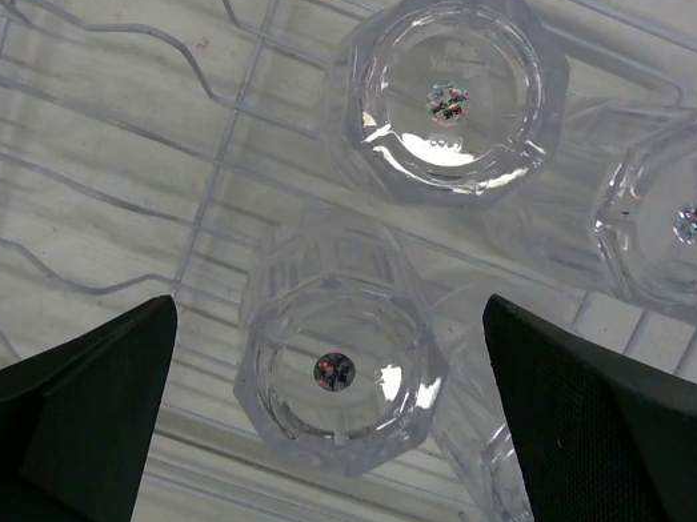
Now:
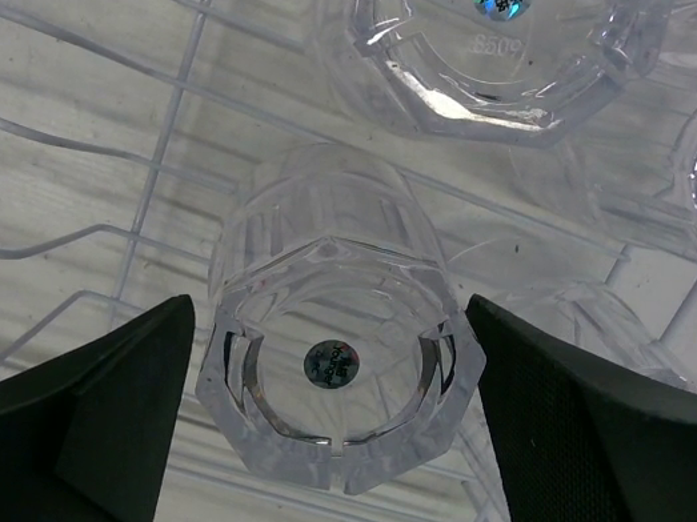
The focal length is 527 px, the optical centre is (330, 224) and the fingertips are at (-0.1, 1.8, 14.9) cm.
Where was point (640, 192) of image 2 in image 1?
[571, 244]
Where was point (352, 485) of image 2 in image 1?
[351, 468]
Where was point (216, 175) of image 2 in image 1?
[243, 234]
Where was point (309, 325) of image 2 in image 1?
[317, 342]
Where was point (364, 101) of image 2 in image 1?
[359, 178]
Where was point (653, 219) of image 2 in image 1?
[582, 265]
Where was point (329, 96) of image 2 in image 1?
[335, 172]
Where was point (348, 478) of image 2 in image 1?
[348, 463]
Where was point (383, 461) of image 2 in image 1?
[374, 450]
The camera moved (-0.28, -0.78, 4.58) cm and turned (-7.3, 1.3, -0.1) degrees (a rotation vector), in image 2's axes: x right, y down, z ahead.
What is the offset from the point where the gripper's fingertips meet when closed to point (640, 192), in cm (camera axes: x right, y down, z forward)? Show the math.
Same point in image 1: (571, 244)
Lens distortion: small
Without the rotation = (571, 244) rotated by (7.3, -1.3, 0.1) degrees = (557, 177)
Disparity in x = 557 − 640 = -83 px
Pixels from centre = 557 − 330 = 227 px
Depth = (focal length × move right − pixels from centre × move ahead) ÷ disparity = (527 × (-0.28) − 227 × 4.58) ÷ (-83) = (-147.56 − 1039.66) ÷ (-83) = -1187.22 ÷ (-83) = 14.3 cm
Right of the camera = (x − centre x) × depth ÷ focal length = (640 − 330) × 14.3 ÷ 527 = 8.4 cm
Down from the camera = (y − centre y) × depth ÷ focal length = (192 − 224) × 14.3 ÷ 527 = -0.9 cm
Offset = (right, down, depth) − fingertips = (8.4, -0.9, 14.3) − (-0.1, 1.8, 14.9) = (8.5, -2.7, -0.6) cm
Between the fingers? no
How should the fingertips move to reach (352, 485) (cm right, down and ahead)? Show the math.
Same point in image 1: (351, 468)
Lens distortion: small
Without the rotation = (351, 468) rotated by (7.3, -1.3, 0.1) degrees = (338, 391)
Disparity in y = 391 − 485 = -94 px
Pixels from centre = 391 − 224 = 167 px
Depth = (focal length × move down − pixels from centre × move ahead) ÷ disparity = (527 × (-0.78) − 167 × 4.58) ÷ (-94) = (-411.06 − 764.86) ÷ (-94) = -1175.92 ÷ (-94) = 12.5 cm
Right of the camera = (x − centre x) × depth ÷ focal length = (352 − 330) × 12.5 ÷ 527 = 0.5 cm
Down from the camera = (y − centre y) × depth ÷ focal length = (485 − 224) × 12.5 ÷ 527 = 6.2 cm
Offset = (right, down, depth) − fingertips = (0.5, 6.2, 12.5) − (-0.1, 1.8, 14.9) = (0.6, 4.4, -2.4) cm
Between the fingers? maybe
